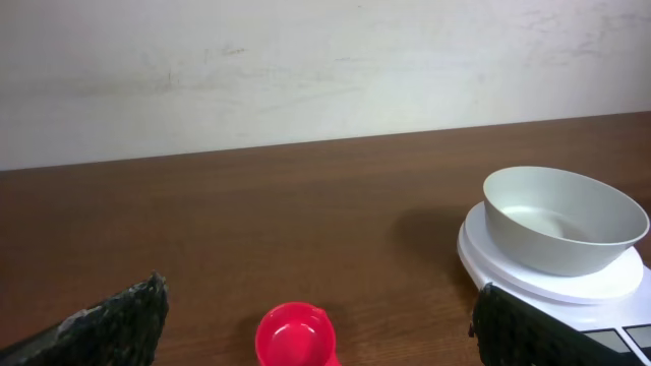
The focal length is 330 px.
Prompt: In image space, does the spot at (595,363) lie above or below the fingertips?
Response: Below.

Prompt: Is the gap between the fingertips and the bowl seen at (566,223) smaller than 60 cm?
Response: Yes.

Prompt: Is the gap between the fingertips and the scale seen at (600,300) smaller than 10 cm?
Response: No.

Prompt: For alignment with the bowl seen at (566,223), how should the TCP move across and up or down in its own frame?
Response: 23.6 cm to the right, 10.4 cm down.

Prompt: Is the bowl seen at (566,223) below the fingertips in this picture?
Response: No.

